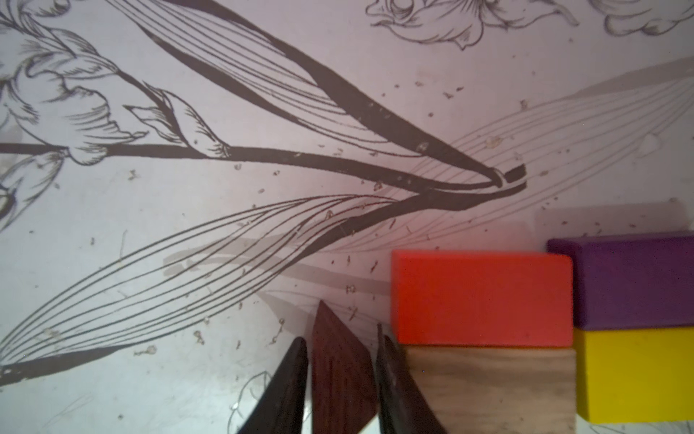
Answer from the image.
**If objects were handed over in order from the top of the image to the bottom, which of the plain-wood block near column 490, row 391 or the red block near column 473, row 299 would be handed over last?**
The plain-wood block.

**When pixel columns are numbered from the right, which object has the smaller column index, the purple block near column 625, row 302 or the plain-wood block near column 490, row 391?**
The purple block.

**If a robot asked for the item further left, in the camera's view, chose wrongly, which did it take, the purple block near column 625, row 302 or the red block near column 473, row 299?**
The purple block.

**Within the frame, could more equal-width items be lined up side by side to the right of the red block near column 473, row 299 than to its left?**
No.

